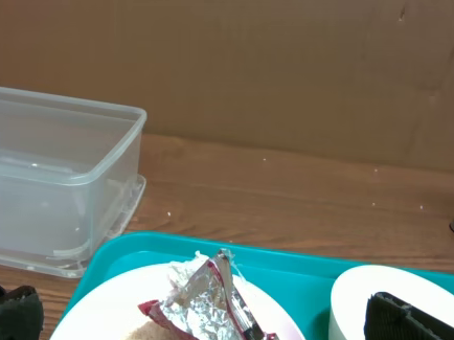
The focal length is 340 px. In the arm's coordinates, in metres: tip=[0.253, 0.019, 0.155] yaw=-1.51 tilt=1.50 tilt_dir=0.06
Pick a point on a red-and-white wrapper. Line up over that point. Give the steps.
Red-and-white wrapper: pixel (202, 313)
Where the gripper would land: below the image
Error right in the image ≈ 0.012 m
Error up in the image ≈ 0.085 m
Image right, in the arm's axes = (cos(yaw), sin(yaw)) = (cos(-1.51), sin(-1.51)) = (0.061, -0.998)
Image up, in the arm's axes = (-sin(yaw), cos(yaw)) = (0.998, 0.061)
Move = error right * image right + error up * image up = 0.012 * (0.061, -0.998) + 0.085 * (0.998, 0.061) = (0.086, -0.007) m
New position = tip + move = (0.253, 0.019) + (0.086, -0.007) = (0.339, 0.012) m
Length of the move = sqrt(0.086^2 + (-0.007)^2) = 0.086 m
Lined up already (within 0.02 m)? 0.086 >= 0.02, so no
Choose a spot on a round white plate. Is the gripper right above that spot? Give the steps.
Round white plate: pixel (105, 316)
Where the gripper would land: below the image
Error right in the image ≈ -0.059 m
Error up in the image ≈ 0.114 m
Image right, in the arm's axes = (cos(yaw), sin(yaw)) = (cos(-1.51), sin(-1.51)) = (0.061, -0.998)
Image up, in the arm's axes = (-sin(yaw), cos(yaw)) = (0.998, 0.061)
Move = error right * image right + error up * image up = -0.059 * (0.061, -0.998) + 0.114 * (0.998, 0.061) = (0.110, 0.066) m
New position = tip + move = (0.253, 0.019) + (0.110, 0.066) = (0.363, 0.085) m
Length of the move = sqrt(0.110^2 + 0.066^2) = 0.128 m
Lined up (within 0.02 m)? 0.128 >= 0.02, so no
